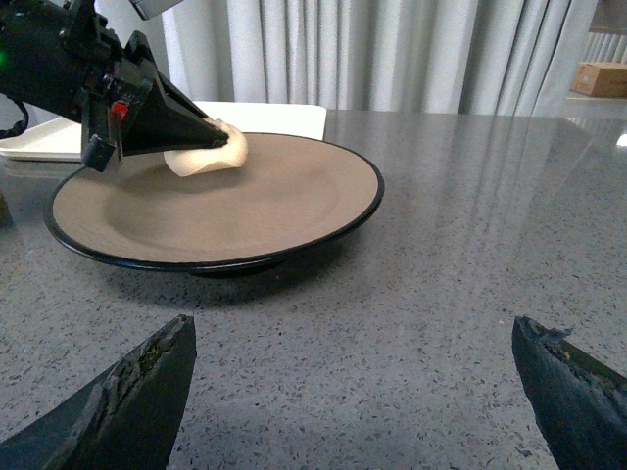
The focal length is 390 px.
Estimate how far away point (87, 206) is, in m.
0.25
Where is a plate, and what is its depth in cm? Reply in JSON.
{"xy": [301, 191], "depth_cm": 31.5}
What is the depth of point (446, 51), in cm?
64.0
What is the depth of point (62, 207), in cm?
23.3
